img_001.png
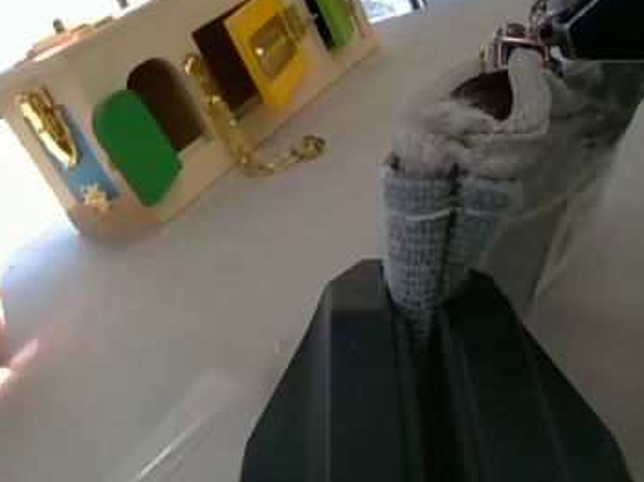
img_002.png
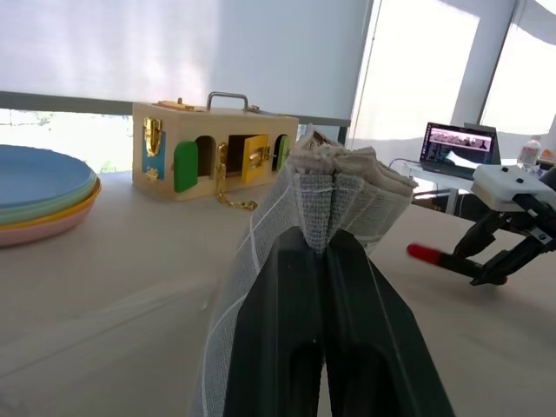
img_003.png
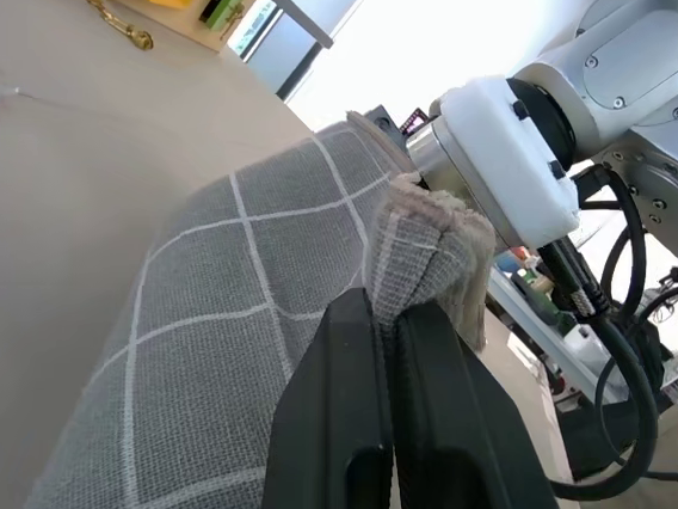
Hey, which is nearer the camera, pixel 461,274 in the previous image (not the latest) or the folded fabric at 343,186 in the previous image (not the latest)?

The folded fabric at 343,186 in the previous image (not the latest).

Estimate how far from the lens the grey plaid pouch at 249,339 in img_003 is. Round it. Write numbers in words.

Twelve centimetres.

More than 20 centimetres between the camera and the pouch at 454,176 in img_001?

No.

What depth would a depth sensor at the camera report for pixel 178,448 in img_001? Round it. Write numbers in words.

Twenty-six centimetres.

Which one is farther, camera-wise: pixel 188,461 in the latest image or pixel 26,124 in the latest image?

Pixel 26,124 in the latest image.

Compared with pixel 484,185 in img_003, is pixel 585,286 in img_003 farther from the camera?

Yes.

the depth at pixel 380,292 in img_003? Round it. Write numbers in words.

Eight centimetres.

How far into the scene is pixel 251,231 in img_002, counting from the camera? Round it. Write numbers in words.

Fourteen centimetres.

